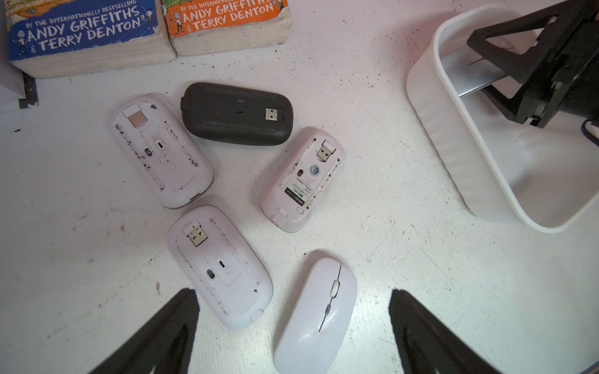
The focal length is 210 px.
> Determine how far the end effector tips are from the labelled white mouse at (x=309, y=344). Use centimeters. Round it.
Around 13 centimetres
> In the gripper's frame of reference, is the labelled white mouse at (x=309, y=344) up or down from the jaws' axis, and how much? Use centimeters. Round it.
Down by 13 centimetres
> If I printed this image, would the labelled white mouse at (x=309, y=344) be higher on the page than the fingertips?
No
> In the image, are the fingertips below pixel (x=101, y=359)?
No
